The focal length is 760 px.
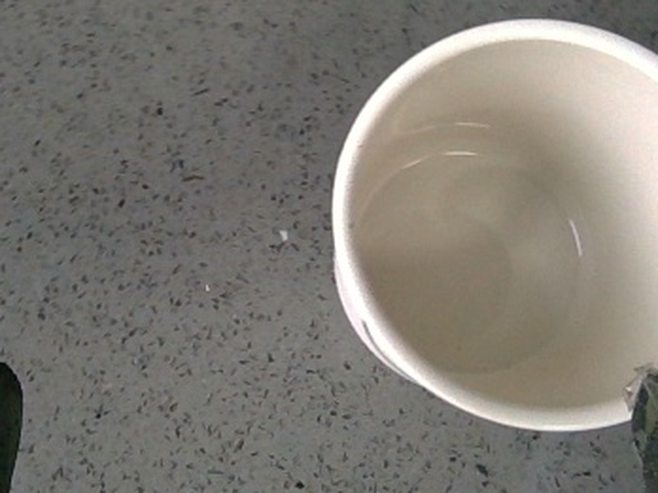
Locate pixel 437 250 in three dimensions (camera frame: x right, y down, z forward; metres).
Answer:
(0.035, 0.001, 0.254)

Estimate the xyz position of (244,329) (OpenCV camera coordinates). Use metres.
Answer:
(-0.028, 0.028, 0.250)

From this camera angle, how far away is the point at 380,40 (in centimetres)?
26.9

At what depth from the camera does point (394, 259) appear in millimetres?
252

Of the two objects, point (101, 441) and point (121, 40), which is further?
point (121, 40)

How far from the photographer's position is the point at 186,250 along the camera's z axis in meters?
0.253

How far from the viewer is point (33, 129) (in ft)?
0.845

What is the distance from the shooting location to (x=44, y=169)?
255 millimetres

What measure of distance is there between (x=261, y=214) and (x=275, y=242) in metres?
0.011

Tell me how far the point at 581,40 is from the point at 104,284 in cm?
16.3

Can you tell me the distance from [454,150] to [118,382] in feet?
0.446

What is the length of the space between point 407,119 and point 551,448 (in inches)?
4.71

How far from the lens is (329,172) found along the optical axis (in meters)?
0.261

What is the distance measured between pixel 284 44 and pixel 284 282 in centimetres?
8.5

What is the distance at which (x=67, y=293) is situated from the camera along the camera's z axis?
249mm

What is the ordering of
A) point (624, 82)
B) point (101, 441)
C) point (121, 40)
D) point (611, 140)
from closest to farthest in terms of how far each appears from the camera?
point (624, 82) < point (611, 140) < point (101, 441) < point (121, 40)

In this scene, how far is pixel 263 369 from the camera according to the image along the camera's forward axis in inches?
9.79

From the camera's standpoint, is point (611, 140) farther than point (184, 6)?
No

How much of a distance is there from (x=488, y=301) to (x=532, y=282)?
16 mm

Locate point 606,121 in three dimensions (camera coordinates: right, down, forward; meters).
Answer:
(0.073, -0.033, 0.208)

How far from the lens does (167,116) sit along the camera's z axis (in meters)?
0.260

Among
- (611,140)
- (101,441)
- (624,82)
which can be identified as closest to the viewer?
(624,82)

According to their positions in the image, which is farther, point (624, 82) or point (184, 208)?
point (184, 208)
